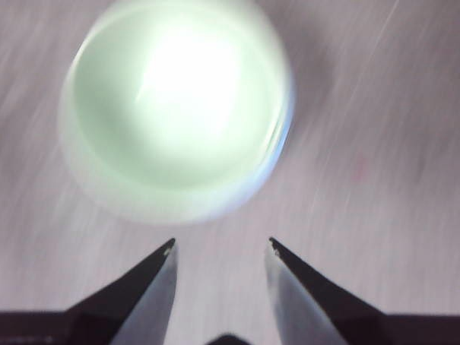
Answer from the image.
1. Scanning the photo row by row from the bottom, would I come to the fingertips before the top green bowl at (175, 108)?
Yes.
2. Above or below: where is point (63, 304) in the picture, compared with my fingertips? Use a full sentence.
Point (63, 304) appears below the fingertips in the picture.
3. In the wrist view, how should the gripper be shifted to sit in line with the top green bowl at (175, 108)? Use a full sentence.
In the plane normal to the approach direction, the tool must move to align with the top green bowl by 1.4 in left and 1.2 in up.
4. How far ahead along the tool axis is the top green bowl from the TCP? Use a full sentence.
To be level with the top green bowl, the gripper must still advance 6.0 in.
